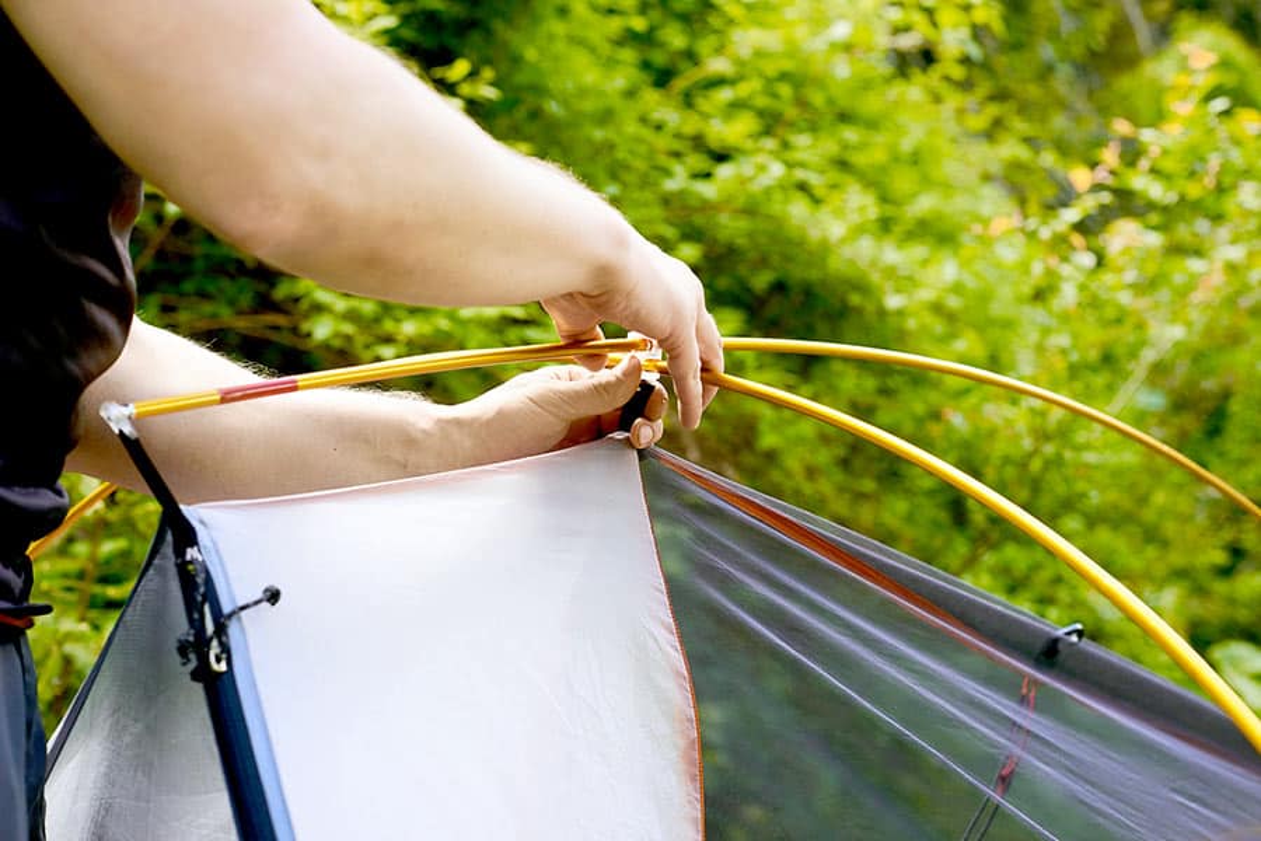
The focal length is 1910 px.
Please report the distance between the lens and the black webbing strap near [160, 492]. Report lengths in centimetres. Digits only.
115.6
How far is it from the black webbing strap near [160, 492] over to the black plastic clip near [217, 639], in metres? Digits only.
0.096
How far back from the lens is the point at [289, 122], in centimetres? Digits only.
94.8
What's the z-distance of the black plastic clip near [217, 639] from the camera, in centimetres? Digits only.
116.6
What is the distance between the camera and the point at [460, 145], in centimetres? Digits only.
101.7
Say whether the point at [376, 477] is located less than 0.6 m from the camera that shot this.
no
